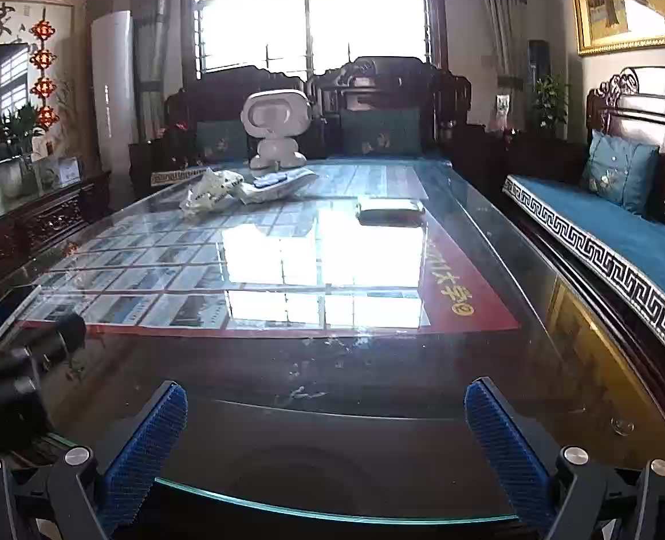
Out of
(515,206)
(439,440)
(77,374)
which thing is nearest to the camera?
(439,440)

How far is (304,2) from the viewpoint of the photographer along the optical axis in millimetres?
2057

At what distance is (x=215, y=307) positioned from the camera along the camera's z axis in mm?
371

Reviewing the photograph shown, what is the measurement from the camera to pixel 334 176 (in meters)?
1.038

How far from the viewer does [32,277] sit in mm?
465

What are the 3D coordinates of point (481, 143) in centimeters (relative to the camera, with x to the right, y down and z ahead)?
(77.4, -66.0, 162.7)

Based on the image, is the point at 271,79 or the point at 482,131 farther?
the point at 271,79

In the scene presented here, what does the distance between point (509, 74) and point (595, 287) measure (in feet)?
5.946

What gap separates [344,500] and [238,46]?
2875 millimetres

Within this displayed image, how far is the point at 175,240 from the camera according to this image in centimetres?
57.6

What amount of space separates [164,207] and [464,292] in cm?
74.6

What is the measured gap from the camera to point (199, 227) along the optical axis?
63.8 cm

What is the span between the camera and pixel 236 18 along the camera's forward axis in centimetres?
214.5

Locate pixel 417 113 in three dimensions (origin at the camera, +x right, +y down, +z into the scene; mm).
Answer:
(550, -1010, 2060)

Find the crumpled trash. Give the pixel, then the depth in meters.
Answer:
(209, 192), 0.716 meters

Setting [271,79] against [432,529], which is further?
[271,79]

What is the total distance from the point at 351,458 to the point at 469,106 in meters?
2.380

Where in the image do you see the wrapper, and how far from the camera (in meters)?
(279, 190), 0.781 meters

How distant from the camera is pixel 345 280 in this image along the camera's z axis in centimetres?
41.8
